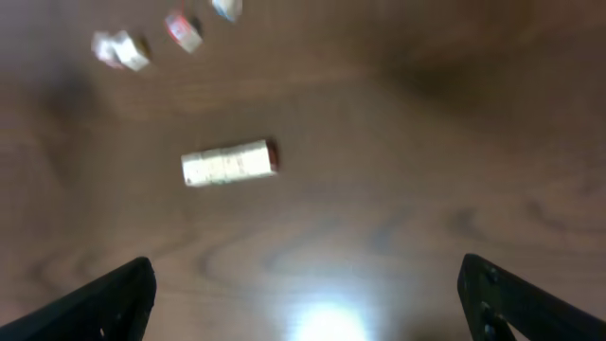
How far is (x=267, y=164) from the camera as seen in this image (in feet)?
1.24

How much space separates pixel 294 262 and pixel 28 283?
17.49 inches

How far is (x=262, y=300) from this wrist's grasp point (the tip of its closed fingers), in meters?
0.33

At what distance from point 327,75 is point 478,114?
18.8 cm

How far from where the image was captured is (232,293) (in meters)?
0.40

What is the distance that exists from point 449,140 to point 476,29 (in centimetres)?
13.9

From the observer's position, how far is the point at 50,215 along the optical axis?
0.49 m

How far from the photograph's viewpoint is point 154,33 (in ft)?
1.59

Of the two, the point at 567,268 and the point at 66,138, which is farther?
the point at 66,138

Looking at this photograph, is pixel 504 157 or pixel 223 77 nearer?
pixel 504 157

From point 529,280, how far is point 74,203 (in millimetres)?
628

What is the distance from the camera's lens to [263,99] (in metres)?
0.42

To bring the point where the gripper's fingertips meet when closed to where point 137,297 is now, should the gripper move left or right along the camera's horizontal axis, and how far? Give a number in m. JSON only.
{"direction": "left", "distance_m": 0.046}

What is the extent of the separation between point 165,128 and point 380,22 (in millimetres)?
338

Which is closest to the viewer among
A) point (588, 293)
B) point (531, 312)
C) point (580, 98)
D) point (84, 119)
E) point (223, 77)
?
point (531, 312)

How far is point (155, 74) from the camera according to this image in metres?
0.47

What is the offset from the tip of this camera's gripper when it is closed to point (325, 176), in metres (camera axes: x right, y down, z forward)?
(0.032, -0.025, 0.295)

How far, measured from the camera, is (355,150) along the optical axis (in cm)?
38.4

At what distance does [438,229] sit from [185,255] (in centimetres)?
33.1

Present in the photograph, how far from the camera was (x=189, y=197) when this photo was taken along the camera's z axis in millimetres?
434

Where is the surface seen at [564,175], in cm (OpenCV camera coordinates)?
(28.3, 0.7, 32.5)

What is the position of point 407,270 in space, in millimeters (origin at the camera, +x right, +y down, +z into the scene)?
(124, 117, 353)

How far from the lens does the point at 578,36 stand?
1.108ft

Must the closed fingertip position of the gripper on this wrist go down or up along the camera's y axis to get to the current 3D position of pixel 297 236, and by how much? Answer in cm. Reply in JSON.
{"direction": "down", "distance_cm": 5.0}

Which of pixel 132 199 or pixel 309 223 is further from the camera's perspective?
pixel 132 199

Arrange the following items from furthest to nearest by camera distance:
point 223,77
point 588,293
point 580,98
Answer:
1. point 223,77
2. point 580,98
3. point 588,293

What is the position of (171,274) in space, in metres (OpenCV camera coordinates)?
(-0.179, 0.147, 0.427)
